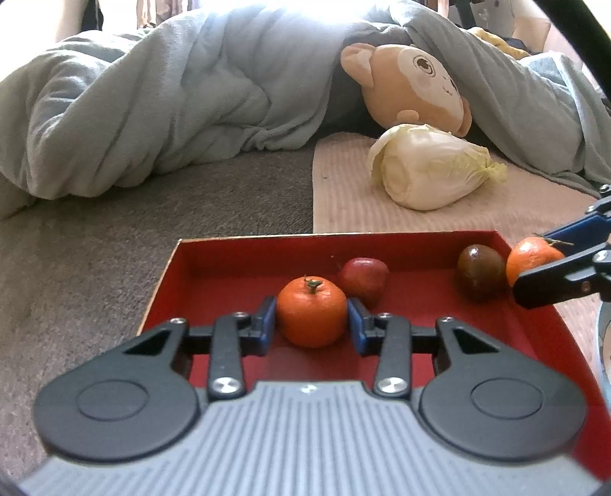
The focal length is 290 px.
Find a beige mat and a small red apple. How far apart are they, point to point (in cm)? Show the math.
Beige mat: pixel (343, 198), depth ≈ 26.4 cm
Small red apple: pixel (362, 280), depth ≈ 16.2 cm
Gap across the image ≈ 6.0 cm
Depth gap = 26.4 − 16.2 = 10.2 cm
Total distance = √(gap across the image² + depth gap²) = √(6.0² + 10.2²) = 11.8 cm
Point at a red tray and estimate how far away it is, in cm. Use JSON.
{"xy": [343, 237], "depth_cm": 18.2}
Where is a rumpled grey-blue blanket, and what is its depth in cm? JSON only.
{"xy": [153, 107], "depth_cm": 25.7}
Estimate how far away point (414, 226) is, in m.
0.24
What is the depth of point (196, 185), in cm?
31.3
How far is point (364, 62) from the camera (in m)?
0.32
